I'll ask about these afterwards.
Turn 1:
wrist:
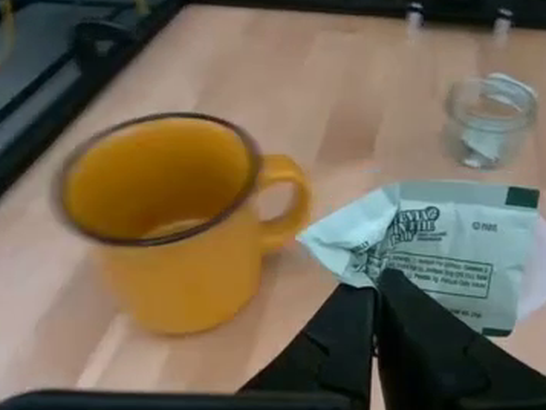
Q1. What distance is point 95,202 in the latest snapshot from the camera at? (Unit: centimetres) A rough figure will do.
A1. about 30 cm

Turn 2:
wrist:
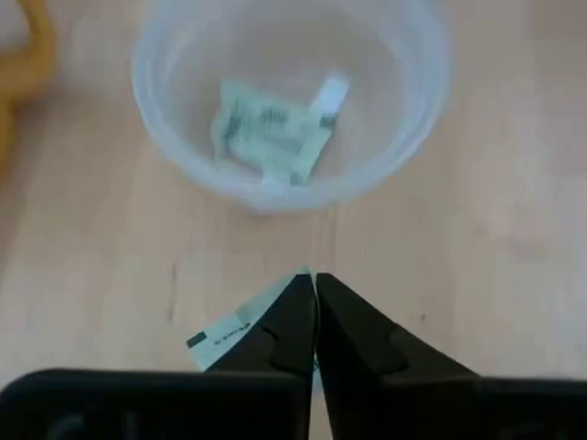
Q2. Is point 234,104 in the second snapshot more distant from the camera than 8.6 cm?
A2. yes

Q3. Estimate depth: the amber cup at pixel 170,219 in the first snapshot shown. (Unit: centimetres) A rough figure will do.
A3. about 35 cm

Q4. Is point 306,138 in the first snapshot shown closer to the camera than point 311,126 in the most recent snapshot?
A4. no

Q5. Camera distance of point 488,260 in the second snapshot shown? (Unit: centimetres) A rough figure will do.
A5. about 17 cm

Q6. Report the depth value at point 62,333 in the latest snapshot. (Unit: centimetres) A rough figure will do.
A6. about 15 cm

